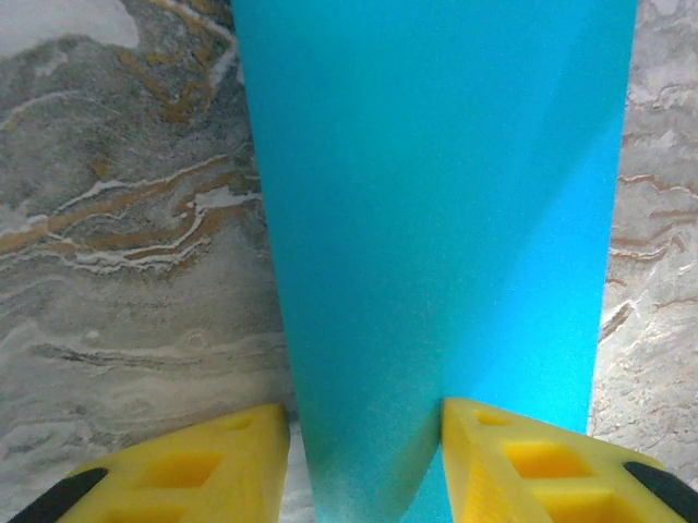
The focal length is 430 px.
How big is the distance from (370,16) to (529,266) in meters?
0.066

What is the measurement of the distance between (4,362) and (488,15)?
0.106m

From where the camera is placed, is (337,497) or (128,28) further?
(337,497)

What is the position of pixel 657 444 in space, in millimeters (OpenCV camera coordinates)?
(113, 68, 159)

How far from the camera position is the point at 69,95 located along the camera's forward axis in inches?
2.48

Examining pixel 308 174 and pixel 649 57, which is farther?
pixel 649 57

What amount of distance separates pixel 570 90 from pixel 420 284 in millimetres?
55

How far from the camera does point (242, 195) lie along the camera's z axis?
0.251 feet

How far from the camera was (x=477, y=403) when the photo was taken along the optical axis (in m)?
0.085

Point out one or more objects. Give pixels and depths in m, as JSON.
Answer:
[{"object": "paper", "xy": [436, 218], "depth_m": 0.089}]

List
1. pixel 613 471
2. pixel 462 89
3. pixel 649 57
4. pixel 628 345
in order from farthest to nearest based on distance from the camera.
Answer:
pixel 628 345 → pixel 649 57 → pixel 462 89 → pixel 613 471

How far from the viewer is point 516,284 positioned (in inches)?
4.04

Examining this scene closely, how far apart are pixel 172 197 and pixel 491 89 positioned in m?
0.064

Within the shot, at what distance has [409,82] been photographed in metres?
0.079

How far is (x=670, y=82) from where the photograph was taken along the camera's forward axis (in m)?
0.109

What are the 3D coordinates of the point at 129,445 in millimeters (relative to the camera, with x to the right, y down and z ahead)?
(-43, 35, 81)

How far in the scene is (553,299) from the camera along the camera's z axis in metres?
0.110

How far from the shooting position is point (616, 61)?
98 mm
